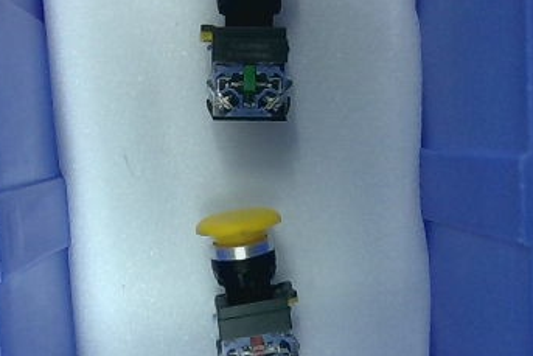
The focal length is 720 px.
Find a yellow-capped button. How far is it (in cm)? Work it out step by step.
Location: (236, 227)
Edge pixels: (198, 234), (279, 221)
Size in the image = sqrt((279 - 198)^2 + (234 - 221)^2) = 82 px
Real size ≈ 3.7 cm
Depth = focal length * real size / size in the image = 720 * 3.7 / 82 = 32.5 cm
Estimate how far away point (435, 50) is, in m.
0.314
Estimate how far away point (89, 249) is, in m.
0.346
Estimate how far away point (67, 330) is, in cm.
33.5
